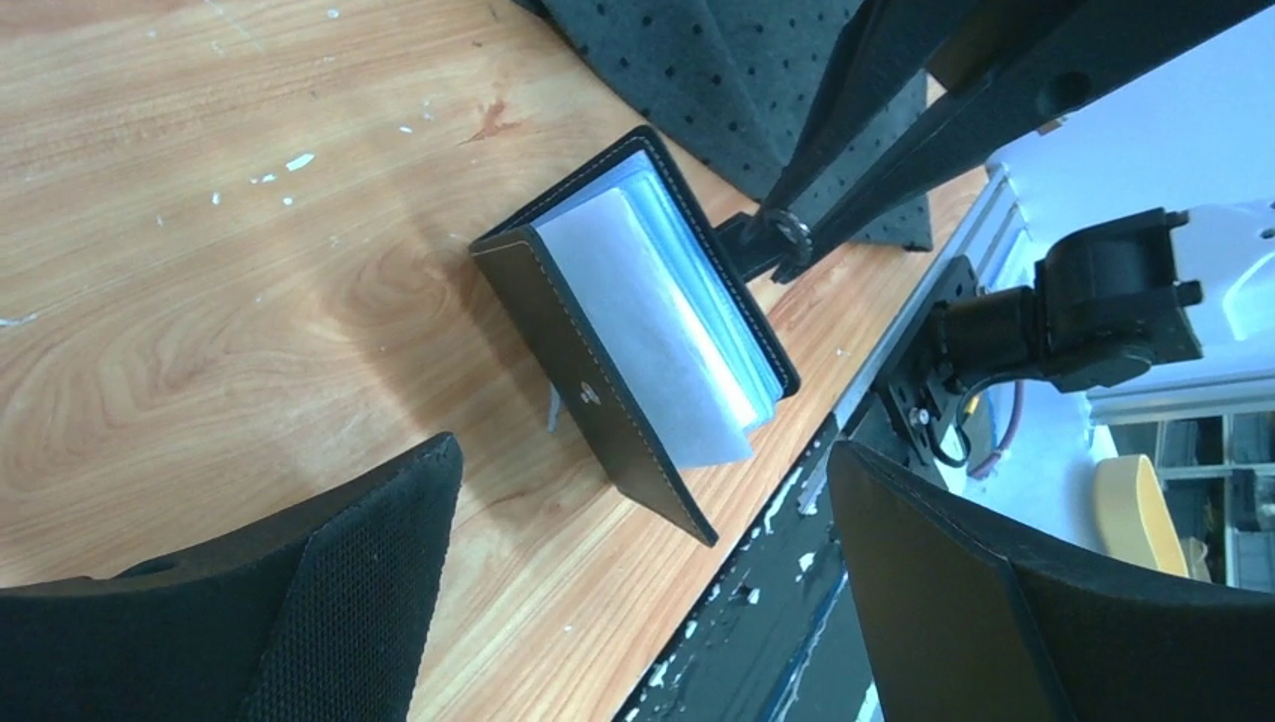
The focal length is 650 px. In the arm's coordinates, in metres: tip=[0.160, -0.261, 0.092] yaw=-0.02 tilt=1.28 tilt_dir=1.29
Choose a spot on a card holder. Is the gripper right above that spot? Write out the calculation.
Card holder: pixel (511, 254)
Spot straight below the gripper: (473, 481)
Gap right in the image ~ -0.016 m, after correcting for the viewing angle (in raw pixels, the point is right of the landing spot)
Gap up in the image ~ 0.060 m
Image right, in the arm's axes = (cos(yaw), sin(yaw)) = (cos(-0.02), sin(-0.02)) = (1.000, -0.020)
Image up, in the arm's axes = (-sin(yaw), cos(yaw)) = (0.020, 1.000)
Move = gap right * image right + gap up * image up = -0.016 * (1.000, -0.020) + 0.060 * (0.020, 1.000) = (-0.015, 0.060) m
New position = tip + move = (0.160, -0.261) + (-0.015, 0.060) = (0.145, -0.201) m
Length of the move = sqrt((-0.015)**2 + 0.060**2) = 0.062 m
Lined up (within 0.02 m)? 0.062 >= 0.02, so no
